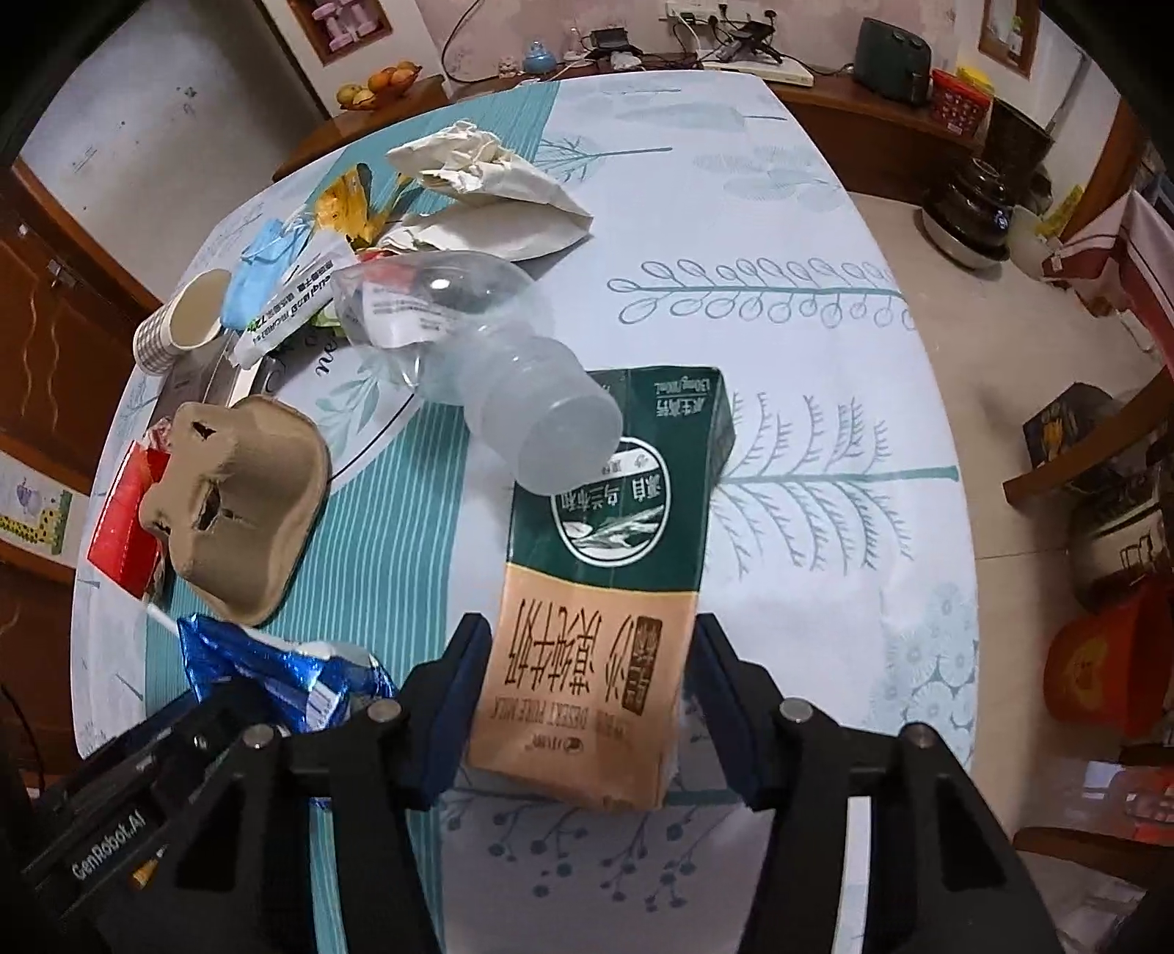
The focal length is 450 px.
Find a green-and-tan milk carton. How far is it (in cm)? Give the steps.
Location: (609, 578)
Opposite edges: (506, 562), (698, 594)
Span in pixels = √((698 − 506)² + (594 − 562)²) = 195 px
Physical span ≈ 4.7 cm
Distance from the camera = focal length × physical span ÷ span in pixels = 450 × 4.7 ÷ 195 = 10.8 cm
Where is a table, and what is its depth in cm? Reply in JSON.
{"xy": [844, 241], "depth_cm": 15.9}
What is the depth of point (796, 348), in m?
0.145
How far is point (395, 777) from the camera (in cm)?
6.1
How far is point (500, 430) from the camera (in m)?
0.091
